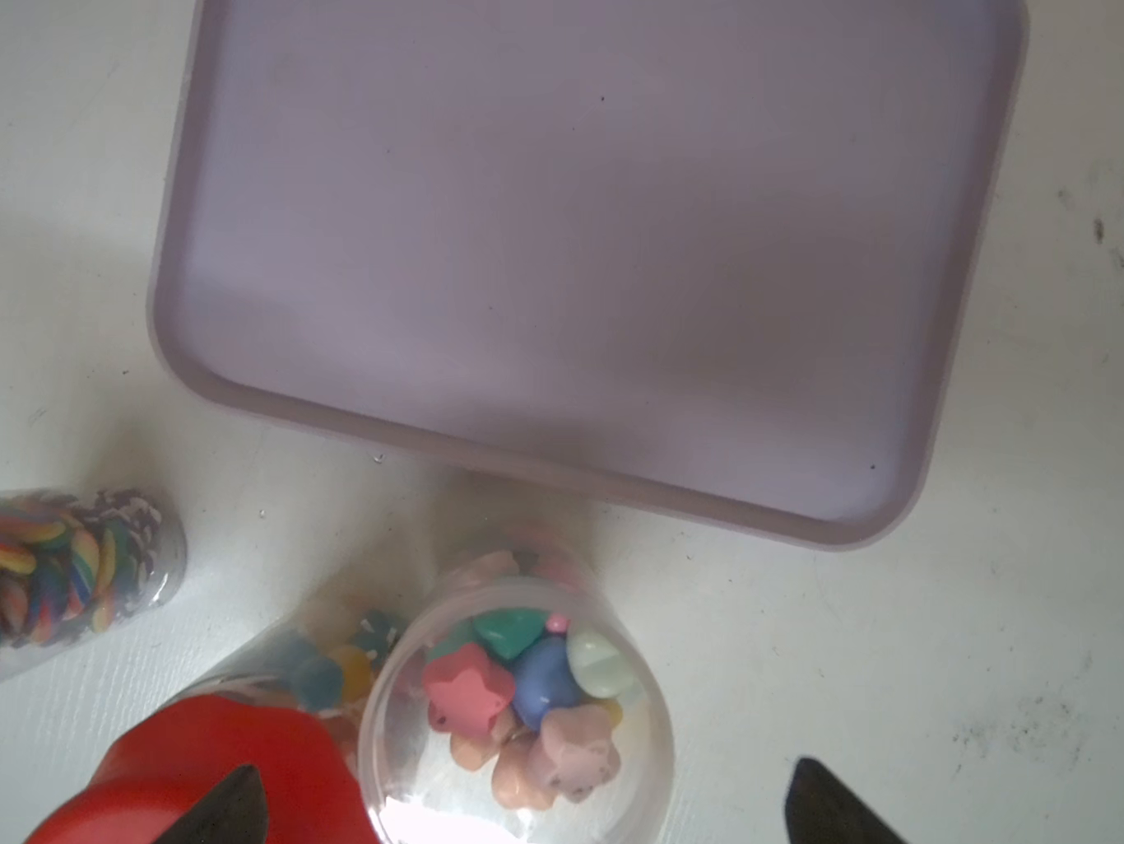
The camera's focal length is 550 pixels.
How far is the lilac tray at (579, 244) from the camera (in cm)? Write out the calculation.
True size ~ 31.7 cm
Edge pixels: (176, 151), (966, 280)
Size in pixels = sqrt((966 - 176)**2 + (280 - 151)**2) = 800 px
Depth = focal length * true size / size in pixels = 550 * 31.7 / 800 = 21.8 cm
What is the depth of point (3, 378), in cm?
22.4
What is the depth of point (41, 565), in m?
0.164
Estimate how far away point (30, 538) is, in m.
0.165
